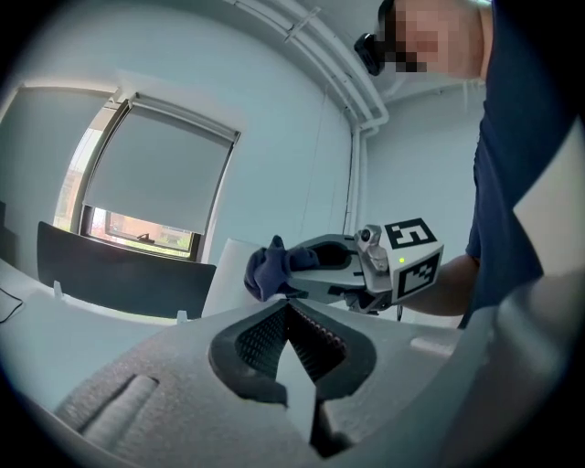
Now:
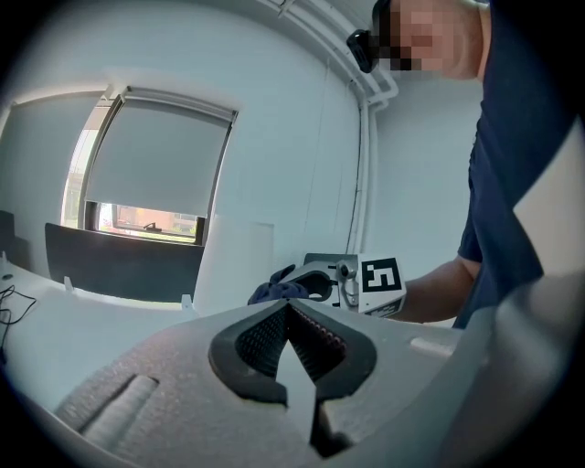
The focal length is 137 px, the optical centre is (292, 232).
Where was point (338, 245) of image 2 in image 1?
hidden
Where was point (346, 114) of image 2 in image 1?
[339, 140]
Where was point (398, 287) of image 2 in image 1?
moved
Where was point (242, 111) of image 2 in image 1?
[245, 133]
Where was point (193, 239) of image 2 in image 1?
[186, 254]
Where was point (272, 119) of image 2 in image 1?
[272, 143]
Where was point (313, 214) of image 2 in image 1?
[305, 234]
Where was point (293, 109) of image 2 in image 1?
[292, 134]
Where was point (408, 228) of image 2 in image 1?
hidden
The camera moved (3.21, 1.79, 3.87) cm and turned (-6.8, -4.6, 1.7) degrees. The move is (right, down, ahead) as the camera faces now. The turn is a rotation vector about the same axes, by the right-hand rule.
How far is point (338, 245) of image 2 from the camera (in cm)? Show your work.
Same point in image 1: hidden, so can't triangulate
Depth by eye ≈ 108.3 cm
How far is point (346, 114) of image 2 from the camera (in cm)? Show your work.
Same point in image 1: (339, 140)
Lens distortion: too large to triangulate
Depth by eye ≈ 101.3 cm
